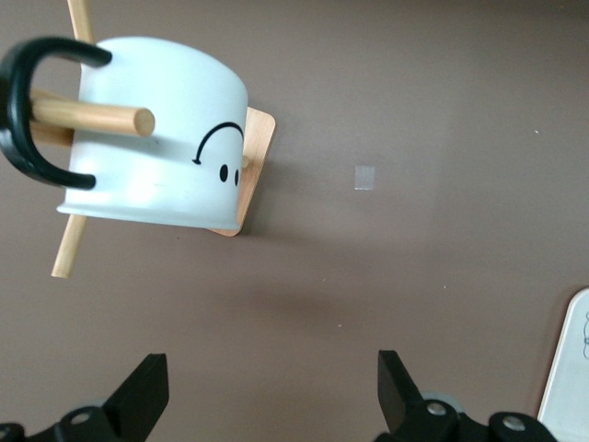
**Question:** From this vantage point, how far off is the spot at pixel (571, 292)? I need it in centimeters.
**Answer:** about 45.2 centimeters

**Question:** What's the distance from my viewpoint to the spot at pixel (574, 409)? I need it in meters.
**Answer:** about 0.464 meters

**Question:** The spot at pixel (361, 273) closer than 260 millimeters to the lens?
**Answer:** no

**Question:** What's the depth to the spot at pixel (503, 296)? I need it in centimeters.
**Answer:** about 45.5 centimeters

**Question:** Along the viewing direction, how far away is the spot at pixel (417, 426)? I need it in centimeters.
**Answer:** about 9.6 centimeters

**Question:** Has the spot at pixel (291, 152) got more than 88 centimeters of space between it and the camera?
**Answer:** no

